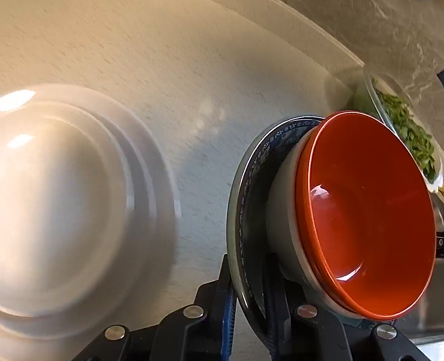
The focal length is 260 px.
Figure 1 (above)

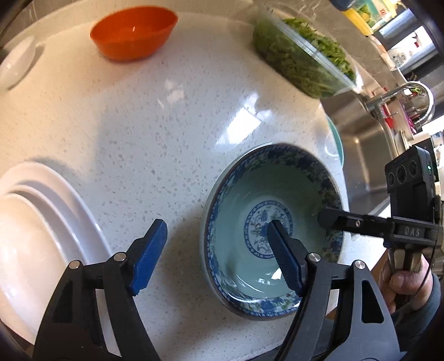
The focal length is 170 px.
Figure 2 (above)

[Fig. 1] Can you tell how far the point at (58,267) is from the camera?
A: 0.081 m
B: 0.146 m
B

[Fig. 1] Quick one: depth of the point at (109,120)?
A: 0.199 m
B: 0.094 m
A

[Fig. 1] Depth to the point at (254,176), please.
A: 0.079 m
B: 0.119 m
B

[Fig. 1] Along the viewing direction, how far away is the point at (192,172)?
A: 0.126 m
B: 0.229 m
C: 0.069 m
B

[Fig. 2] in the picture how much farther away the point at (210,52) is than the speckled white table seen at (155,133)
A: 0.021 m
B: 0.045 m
B

